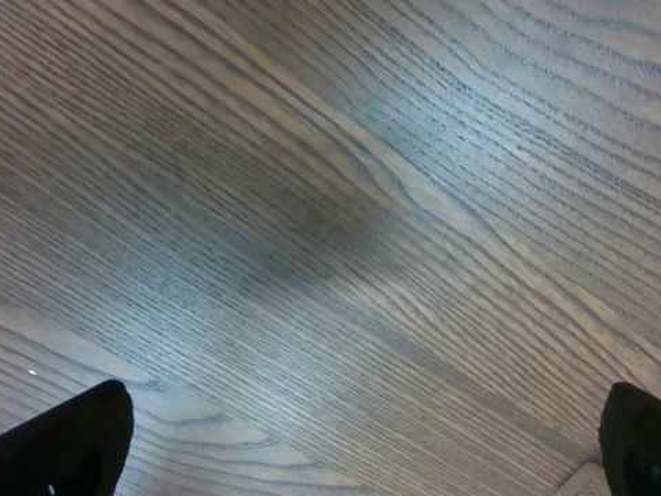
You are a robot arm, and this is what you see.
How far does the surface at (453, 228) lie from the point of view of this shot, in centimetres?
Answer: 20.9 cm
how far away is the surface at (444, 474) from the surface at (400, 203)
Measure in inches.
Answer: 6.5 in
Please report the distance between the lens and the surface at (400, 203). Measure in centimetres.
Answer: 20.5 cm
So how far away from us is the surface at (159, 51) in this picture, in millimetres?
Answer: 185 mm
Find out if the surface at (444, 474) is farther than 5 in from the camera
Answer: yes
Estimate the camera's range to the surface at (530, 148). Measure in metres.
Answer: 0.198 m
